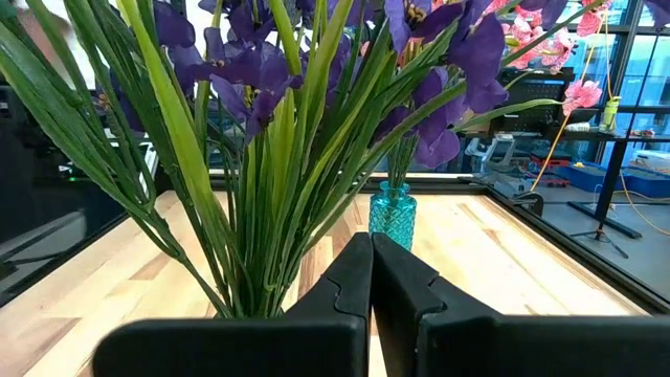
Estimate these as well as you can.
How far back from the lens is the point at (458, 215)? 0.67 m
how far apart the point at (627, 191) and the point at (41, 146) 4.66 m
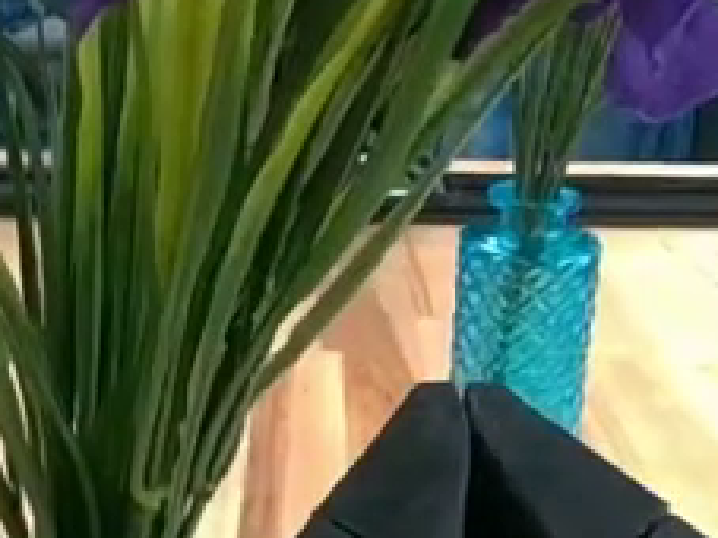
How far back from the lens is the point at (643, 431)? 0.48 m
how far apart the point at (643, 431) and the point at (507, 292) 0.14 m
